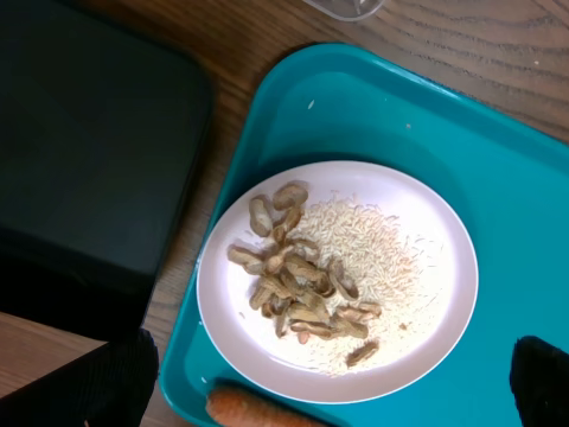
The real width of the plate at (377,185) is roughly 18 cm.
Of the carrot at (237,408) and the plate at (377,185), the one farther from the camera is the carrot.
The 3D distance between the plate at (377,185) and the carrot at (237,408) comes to 20 cm.
